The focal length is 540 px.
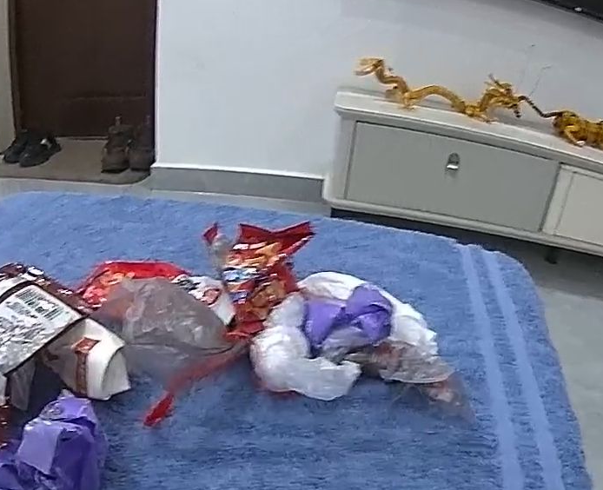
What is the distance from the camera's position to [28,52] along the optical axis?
87.20 inches

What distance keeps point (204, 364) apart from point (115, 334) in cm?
6.7

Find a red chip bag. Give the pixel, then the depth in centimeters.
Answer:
(259,265), 35.6 centimeters

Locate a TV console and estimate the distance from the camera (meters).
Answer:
(567, 191), 1.415 meters

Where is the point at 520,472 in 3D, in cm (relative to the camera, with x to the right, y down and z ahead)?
(12.8, 12.7, 27.0)

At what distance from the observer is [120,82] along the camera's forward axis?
7.391 ft

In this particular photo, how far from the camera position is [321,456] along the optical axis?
274 mm

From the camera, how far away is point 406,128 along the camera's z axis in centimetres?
138.5

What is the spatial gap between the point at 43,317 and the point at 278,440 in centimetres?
15.2

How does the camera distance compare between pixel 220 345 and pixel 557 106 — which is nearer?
pixel 220 345

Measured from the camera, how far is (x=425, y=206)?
1.480 metres

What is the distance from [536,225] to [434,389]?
1.325 metres

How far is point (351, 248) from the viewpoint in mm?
494

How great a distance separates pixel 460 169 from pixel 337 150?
33.7 centimetres

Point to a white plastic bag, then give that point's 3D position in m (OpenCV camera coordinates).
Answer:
[306, 372], at (0.002, 0.067, 0.278)

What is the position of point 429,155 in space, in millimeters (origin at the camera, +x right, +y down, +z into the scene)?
(341, -250, 1412)

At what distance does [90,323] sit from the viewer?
0.971ft

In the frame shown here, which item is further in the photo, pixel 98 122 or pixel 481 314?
pixel 98 122

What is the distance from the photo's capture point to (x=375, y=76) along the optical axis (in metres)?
1.470

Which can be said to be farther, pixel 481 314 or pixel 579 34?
pixel 579 34
